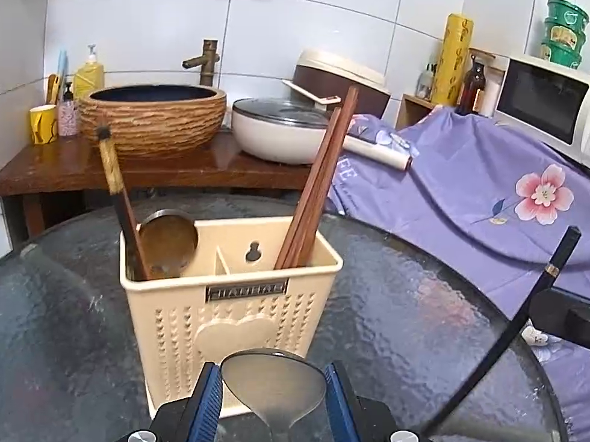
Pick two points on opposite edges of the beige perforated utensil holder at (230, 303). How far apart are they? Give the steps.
Physical size ≈ 13.3 cm
Edges: (134, 330), (336, 273)
Apparent size = √((336 - 134)² + (330 - 273)²) = 210 px
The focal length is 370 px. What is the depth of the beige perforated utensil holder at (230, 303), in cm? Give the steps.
Distance from the camera = focal length · physical size / apparent size = 370 · 13.3 / 210 = 23.4 cm
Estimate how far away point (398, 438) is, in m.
0.075
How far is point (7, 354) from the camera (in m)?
0.308
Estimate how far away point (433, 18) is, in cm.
105.3
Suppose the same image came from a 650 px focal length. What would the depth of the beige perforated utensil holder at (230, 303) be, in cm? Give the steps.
Distance from the camera = focal length · physical size / apparent size = 650 · 13.3 / 210 = 41.2 cm
